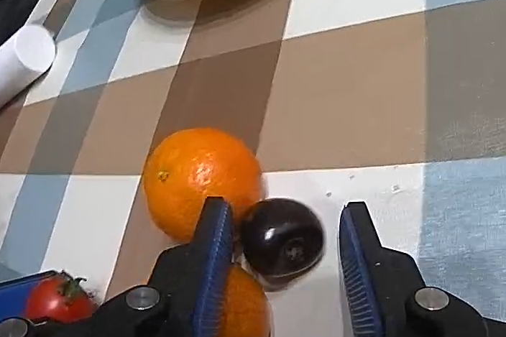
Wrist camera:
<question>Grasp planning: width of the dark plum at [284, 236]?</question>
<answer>approximately 0.025 m</answer>
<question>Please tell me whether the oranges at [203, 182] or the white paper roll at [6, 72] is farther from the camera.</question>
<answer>the white paper roll</answer>
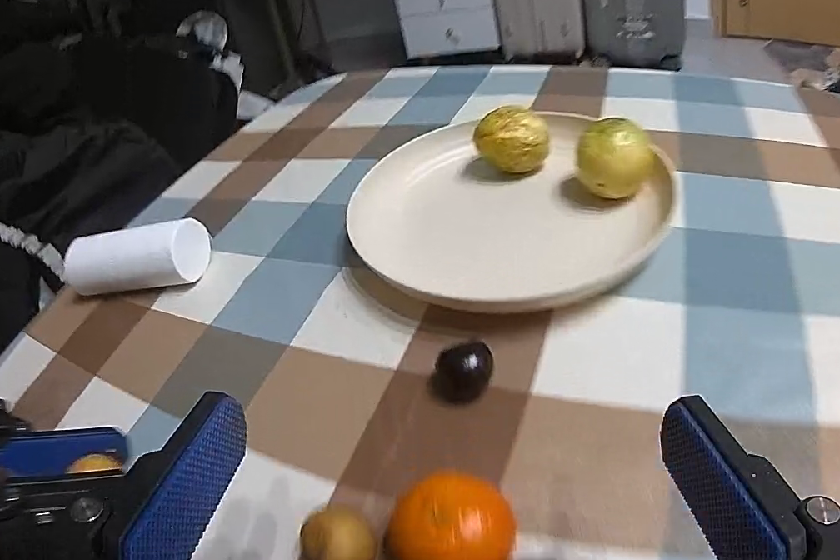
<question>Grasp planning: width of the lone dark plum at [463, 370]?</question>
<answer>approximately 0.027 m</answer>
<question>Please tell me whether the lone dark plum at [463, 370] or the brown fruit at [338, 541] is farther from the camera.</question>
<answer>the lone dark plum</answer>
